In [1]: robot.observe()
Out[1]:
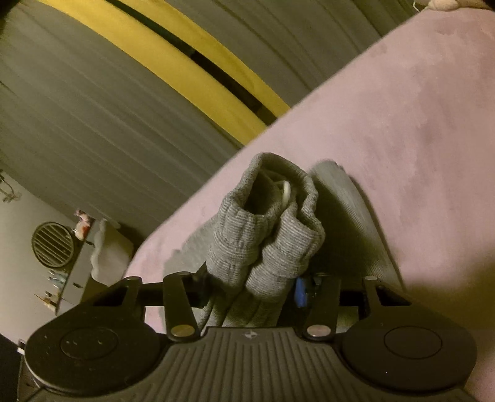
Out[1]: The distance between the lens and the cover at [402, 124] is 25.6 cm.
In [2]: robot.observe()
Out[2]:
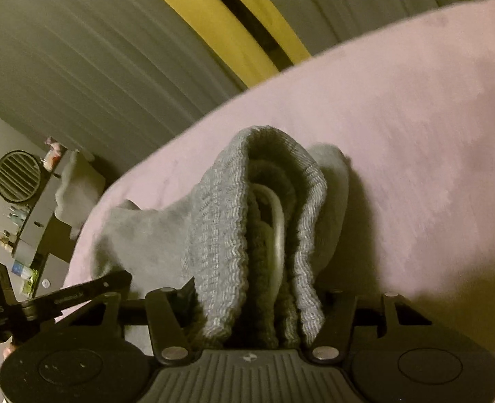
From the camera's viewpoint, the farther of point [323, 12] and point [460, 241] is point [323, 12].
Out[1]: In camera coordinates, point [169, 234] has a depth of 68.0 cm.
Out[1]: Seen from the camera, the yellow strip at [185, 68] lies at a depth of 95.8 cm.
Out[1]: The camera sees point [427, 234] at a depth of 17.7 cm.
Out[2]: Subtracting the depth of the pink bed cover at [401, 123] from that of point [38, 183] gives 148.4 cm.
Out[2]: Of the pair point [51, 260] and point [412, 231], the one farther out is point [51, 260].
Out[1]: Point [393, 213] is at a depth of 21.8 cm.
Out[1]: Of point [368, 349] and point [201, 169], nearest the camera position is point [368, 349].
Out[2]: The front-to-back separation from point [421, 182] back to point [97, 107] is 112.1 cm.
